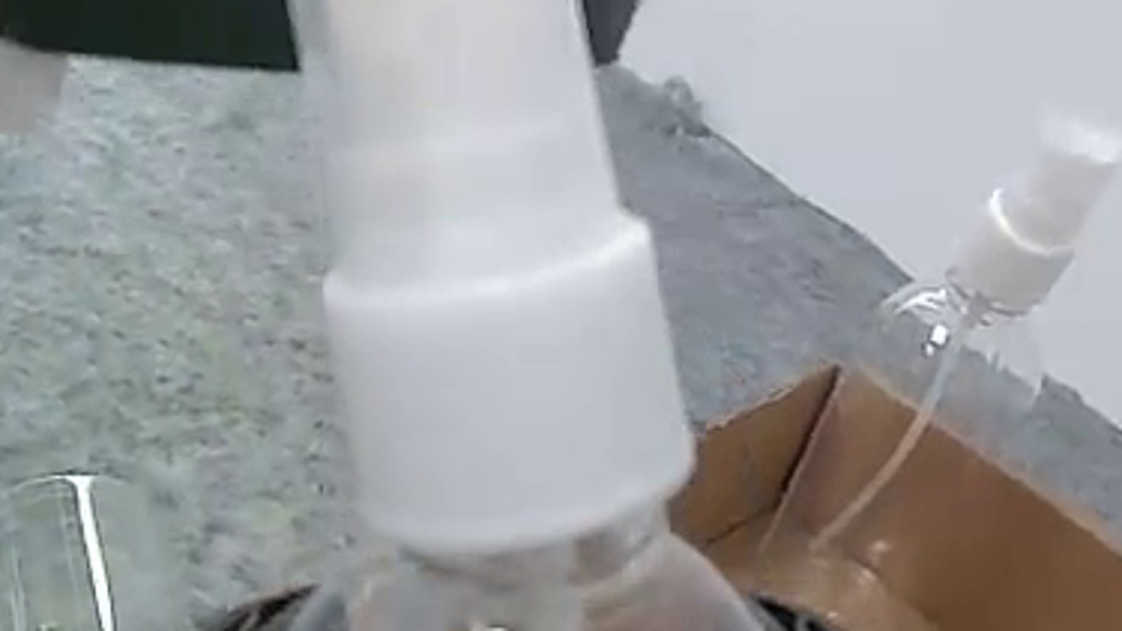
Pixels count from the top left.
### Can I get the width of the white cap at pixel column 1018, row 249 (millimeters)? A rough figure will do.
19 mm

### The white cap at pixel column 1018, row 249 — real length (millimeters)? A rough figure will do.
43 mm

